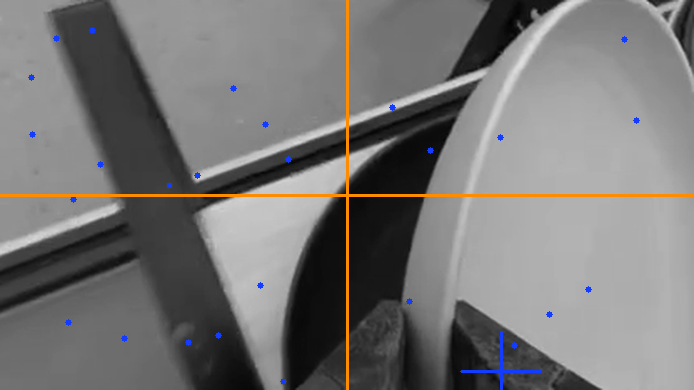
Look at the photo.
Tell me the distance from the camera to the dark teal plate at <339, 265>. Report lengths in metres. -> 0.216 m
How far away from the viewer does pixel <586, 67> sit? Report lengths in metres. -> 0.156 m
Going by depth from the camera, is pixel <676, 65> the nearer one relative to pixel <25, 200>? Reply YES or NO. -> YES
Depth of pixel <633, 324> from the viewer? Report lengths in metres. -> 0.190 m
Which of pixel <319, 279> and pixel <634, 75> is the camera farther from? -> pixel <319, 279>
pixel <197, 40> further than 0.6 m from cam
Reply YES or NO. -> YES
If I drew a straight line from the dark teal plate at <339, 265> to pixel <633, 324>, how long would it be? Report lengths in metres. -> 0.113 m
